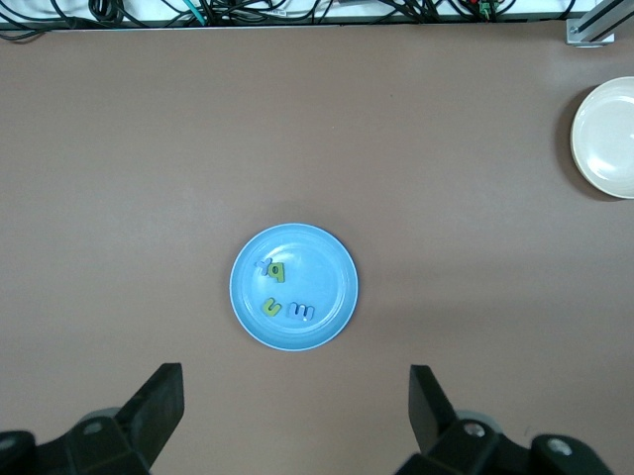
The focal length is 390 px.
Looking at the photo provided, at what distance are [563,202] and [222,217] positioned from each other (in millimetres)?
570

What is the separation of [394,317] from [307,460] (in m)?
0.275

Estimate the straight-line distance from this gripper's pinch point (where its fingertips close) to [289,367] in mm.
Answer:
482

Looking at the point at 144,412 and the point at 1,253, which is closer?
the point at 144,412

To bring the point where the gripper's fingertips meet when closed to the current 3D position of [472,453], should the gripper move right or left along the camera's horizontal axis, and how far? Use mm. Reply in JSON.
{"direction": "right", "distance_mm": 48}

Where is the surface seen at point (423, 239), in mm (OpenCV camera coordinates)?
(171, -3, 634)

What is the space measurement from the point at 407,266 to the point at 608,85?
446mm

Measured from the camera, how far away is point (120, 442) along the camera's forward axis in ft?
0.319

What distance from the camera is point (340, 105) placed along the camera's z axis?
629 millimetres

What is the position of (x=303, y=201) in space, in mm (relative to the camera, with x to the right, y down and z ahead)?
(-27, -66, 625)

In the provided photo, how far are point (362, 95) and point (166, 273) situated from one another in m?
0.430

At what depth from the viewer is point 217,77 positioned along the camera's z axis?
620 millimetres

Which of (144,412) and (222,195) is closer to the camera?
(144,412)

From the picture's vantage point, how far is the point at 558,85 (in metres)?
0.645

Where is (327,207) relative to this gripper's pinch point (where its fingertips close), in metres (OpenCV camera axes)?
(0.022, -0.118, 0.463)

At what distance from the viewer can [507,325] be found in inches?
25.21

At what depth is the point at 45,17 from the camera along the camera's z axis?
60.1cm

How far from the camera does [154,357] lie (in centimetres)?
61.3

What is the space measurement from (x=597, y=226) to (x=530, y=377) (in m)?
0.282

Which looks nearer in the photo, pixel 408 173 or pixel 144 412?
pixel 144 412

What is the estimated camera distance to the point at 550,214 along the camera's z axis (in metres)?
0.644

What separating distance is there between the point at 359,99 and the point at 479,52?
0.221 meters

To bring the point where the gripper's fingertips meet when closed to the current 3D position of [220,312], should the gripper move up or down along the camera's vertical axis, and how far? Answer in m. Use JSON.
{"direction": "down", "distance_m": 0.051}

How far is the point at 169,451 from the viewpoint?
0.614 meters

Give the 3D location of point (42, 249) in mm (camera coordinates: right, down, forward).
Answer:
(-443, 13, 606)
